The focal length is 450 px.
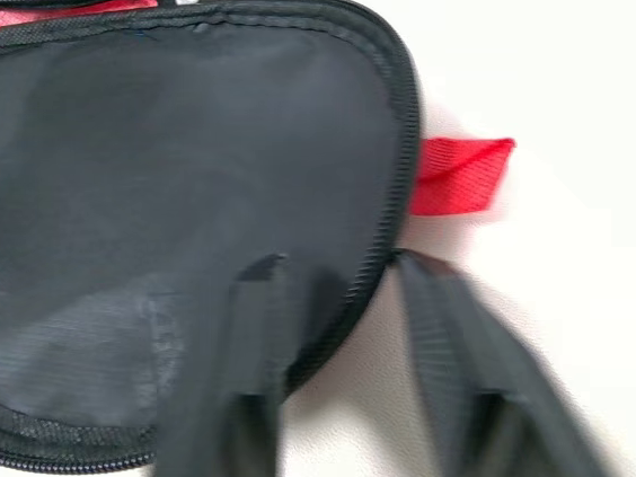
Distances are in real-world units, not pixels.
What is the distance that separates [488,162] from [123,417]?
0.357 feet

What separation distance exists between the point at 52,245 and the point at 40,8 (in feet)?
0.32

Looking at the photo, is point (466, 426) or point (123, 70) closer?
point (466, 426)

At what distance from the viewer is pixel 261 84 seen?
125 mm

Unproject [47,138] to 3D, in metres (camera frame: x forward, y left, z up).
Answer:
(0.140, 0.089, 0.033)

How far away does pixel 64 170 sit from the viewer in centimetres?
13.3

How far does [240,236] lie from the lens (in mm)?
110

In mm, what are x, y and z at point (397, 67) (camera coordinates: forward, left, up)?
(111, -20, 43)

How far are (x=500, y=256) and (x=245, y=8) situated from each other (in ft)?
0.34

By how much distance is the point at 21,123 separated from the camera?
0.15m

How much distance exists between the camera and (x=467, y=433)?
0.07 metres

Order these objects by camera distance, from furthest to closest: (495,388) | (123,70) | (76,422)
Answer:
(123,70) → (76,422) → (495,388)

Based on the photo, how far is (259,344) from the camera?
0.07m

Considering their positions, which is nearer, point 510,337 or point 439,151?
point 510,337

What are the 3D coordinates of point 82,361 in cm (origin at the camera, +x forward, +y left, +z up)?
(10.7, 5.8, -3.1)

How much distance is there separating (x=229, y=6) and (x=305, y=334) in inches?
4.13

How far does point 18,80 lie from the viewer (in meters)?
0.15

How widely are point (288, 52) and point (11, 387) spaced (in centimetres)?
11.7

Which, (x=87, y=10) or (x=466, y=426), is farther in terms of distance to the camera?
(x=87, y=10)

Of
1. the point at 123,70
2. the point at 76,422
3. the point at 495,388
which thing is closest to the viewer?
the point at 495,388

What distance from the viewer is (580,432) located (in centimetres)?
5.9

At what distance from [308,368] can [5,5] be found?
6.88 inches

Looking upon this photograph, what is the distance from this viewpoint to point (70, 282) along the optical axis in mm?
117
